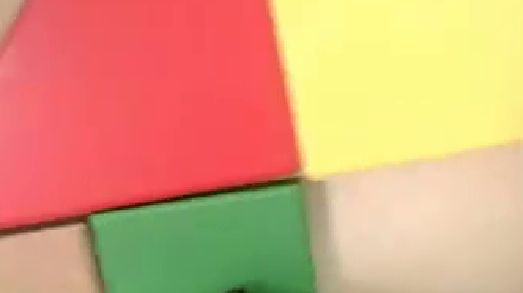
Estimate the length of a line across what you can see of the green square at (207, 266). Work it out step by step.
True span: about 3.5 cm
Endpoints: (104, 285), (309, 248)
Span in the image = sqrt((309 - 104)^2 + (285 - 248)^2) = 208 px
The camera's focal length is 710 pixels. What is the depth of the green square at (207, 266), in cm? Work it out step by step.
Depth = focal length * true span / span in the image = 710 * 3.5 / 208 = 11.9 cm
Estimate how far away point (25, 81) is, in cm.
11.0
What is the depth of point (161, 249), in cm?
11.7
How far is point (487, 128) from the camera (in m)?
0.118
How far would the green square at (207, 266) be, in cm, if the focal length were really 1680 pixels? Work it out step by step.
Depth = focal length * true span / span in the image = 1680 * 3.5 / 208 = 28.3 cm
